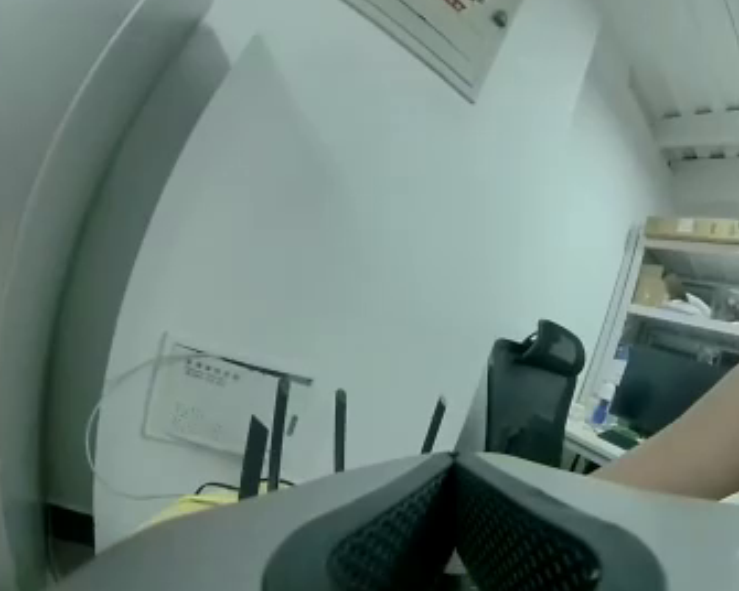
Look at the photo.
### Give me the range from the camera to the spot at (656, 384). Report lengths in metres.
Somewhere near 1.079 metres.

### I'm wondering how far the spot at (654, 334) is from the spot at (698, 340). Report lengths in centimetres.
Estimated: 30.9 centimetres.

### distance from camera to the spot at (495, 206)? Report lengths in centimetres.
I'd estimate 85.7 centimetres.

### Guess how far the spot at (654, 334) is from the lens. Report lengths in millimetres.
About 1708 millimetres.

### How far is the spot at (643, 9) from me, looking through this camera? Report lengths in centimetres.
Roughly 99.8 centimetres.

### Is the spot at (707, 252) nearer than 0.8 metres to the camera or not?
Nope

